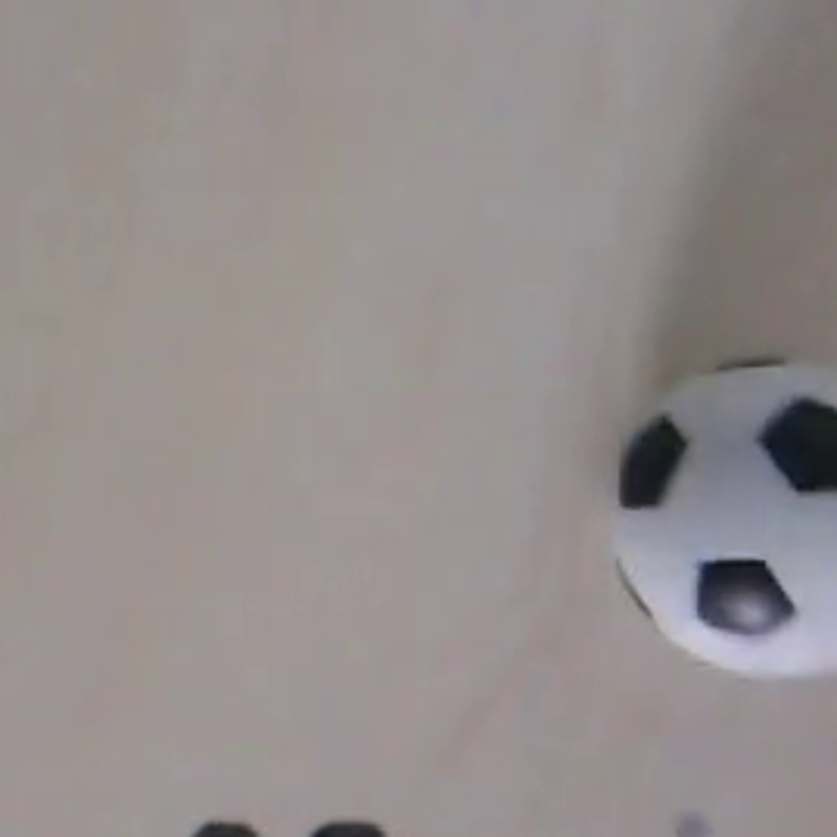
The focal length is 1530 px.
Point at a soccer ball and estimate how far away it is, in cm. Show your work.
Position in the image: (779, 514)
Endpoints: (774, 362), (774, 676)
Size in the image = 676 − 362 = 314 px
True size ≈ 3.4 cm
Distance from the camera = focal length × true size ÷ size in the image = 1530 × 3.4 ÷ 314 = 16.6 cm
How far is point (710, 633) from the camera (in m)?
0.166
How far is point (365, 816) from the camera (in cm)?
19.4
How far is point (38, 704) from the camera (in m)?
0.185
